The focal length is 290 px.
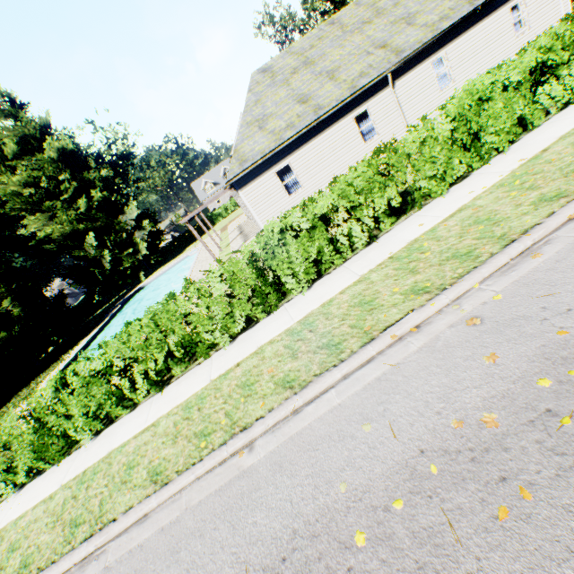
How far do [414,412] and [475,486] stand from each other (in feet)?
2.90

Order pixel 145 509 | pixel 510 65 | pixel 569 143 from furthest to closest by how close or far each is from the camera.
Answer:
pixel 510 65, pixel 569 143, pixel 145 509

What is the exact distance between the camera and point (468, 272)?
4.46 m

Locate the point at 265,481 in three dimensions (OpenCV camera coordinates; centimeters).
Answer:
(-28, 248, 366)

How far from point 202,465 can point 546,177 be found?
7781 millimetres

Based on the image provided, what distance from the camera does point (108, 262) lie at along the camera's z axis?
35781mm

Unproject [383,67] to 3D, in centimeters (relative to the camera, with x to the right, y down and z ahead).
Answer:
(491, -1116, 1461)

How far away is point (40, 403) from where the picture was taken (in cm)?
676

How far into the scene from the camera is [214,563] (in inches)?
125

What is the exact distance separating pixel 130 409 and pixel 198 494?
4.35 metres

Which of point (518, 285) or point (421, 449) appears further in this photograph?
point (518, 285)

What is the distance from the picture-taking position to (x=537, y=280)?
12.4ft

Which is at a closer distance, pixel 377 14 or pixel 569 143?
pixel 569 143

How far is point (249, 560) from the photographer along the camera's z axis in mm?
2996

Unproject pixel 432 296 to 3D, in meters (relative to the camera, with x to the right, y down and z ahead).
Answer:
(2.27, 0.15, 4.47)

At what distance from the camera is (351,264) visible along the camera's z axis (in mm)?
7012

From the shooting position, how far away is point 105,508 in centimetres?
481

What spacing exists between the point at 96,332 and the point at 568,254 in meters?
28.1

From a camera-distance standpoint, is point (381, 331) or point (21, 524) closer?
point (381, 331)

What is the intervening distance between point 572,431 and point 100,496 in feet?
22.5

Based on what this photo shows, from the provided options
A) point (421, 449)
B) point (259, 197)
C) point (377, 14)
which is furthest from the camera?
point (377, 14)

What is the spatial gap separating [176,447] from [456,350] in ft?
15.7

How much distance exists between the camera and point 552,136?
6.45m
